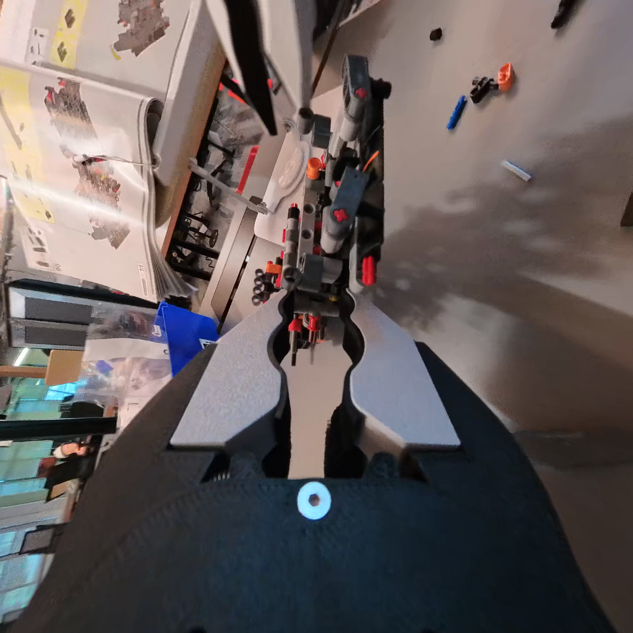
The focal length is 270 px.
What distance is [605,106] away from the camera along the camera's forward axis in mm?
147

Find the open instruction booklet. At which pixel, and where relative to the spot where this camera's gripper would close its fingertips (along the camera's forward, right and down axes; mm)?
(85, 154), offset (132, -246, -157)

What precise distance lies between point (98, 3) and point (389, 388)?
478 mm

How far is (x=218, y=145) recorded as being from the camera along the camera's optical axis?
11.514ft

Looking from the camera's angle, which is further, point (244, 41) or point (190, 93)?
point (190, 93)

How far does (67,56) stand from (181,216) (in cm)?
145.5

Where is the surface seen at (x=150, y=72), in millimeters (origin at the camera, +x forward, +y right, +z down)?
(277, -173, -254)

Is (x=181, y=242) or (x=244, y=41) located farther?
(x=181, y=242)

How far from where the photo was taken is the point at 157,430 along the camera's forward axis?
65 millimetres

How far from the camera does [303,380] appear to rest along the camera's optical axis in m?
0.30

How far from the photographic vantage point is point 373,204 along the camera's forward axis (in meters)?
0.10

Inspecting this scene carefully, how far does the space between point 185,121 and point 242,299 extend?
26.4 centimetres

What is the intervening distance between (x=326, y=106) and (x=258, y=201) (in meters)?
0.20

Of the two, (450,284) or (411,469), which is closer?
(411,469)

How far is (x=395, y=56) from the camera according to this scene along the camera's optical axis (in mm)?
290

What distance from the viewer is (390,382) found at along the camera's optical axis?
7.8cm

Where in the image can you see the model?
(325, 239)

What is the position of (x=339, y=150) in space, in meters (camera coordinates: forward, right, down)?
(0.112, 0.010, -0.070)

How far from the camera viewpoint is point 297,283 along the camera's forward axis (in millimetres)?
107
